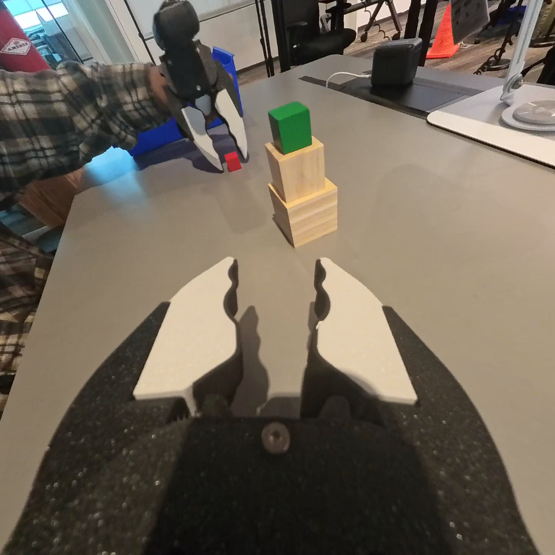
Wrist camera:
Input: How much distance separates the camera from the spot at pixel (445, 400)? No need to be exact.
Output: 6 cm
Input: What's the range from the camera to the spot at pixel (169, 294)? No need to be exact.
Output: 24 cm
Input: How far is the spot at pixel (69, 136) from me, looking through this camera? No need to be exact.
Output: 37 cm
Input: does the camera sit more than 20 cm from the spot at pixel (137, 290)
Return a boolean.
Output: True
